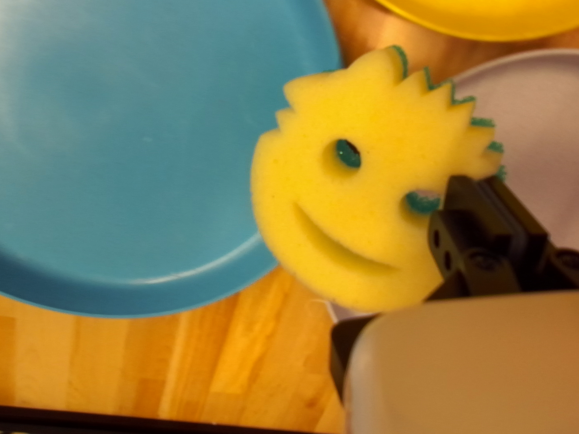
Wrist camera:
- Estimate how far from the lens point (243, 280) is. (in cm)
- Its depth is about 27.0 cm.
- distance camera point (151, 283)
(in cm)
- 28.2 cm or so.
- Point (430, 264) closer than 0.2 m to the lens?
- yes
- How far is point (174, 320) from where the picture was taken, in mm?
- Around 310 mm.
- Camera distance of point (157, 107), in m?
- Maybe 0.231 m.
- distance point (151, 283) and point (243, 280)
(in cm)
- I get 6.2 cm.
